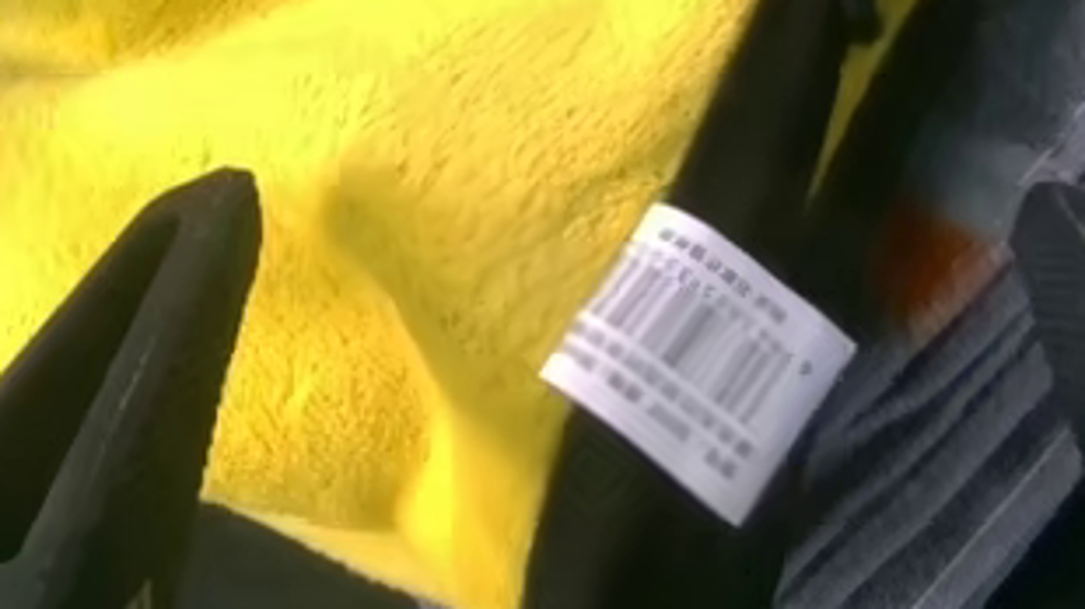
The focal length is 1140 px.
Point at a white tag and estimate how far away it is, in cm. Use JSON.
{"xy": [701, 358], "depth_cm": 12.9}
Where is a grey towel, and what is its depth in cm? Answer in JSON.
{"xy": [971, 467], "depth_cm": 17.4}
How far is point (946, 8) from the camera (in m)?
0.167
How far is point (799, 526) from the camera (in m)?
0.182
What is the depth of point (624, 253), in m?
0.134
